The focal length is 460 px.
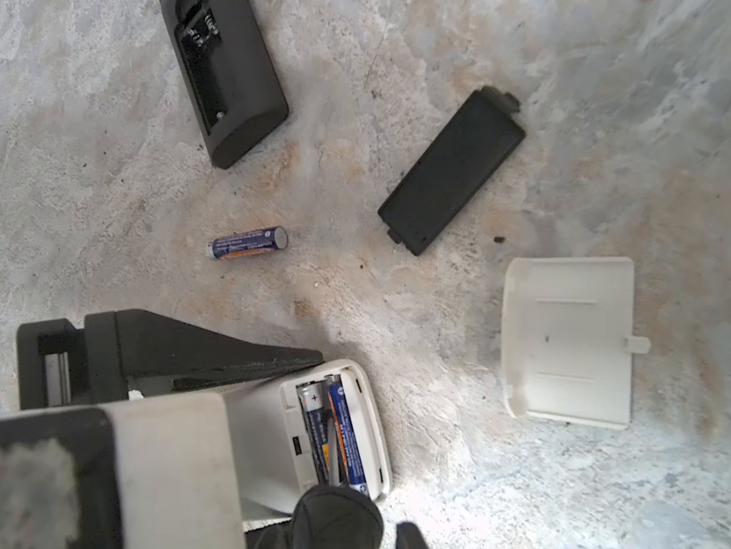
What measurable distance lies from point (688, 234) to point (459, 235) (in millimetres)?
66

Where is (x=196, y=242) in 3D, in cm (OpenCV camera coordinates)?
(-8.9, -1.5, 23.1)

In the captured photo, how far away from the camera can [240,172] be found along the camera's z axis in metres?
0.218

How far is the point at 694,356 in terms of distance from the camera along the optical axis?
5.45 inches

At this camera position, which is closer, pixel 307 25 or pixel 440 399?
pixel 440 399

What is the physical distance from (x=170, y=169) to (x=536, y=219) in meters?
0.186

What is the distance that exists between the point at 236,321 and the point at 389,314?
82mm

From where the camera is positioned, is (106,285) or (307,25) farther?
(106,285)

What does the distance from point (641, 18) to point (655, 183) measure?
0.046m

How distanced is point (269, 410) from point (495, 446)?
91 millimetres

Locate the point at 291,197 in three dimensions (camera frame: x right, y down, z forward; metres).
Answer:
(-0.035, -0.031, 0.204)

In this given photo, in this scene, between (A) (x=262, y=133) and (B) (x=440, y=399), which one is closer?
(B) (x=440, y=399)

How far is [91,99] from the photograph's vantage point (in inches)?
10.76

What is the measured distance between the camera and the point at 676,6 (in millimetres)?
141

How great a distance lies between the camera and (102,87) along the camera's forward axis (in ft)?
0.881

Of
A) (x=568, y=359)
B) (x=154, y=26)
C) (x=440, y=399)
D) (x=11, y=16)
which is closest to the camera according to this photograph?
(x=568, y=359)

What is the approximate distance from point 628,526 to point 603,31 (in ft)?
0.467

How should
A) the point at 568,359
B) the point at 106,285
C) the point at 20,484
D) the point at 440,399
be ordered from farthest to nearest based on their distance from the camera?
the point at 106,285, the point at 440,399, the point at 568,359, the point at 20,484

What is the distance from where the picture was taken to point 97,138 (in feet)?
0.888

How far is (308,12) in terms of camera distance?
19.9 cm

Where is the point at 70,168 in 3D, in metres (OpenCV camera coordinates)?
(-0.193, -0.064, 0.285)

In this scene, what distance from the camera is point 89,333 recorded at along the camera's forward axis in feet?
0.435

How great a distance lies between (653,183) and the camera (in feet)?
0.470
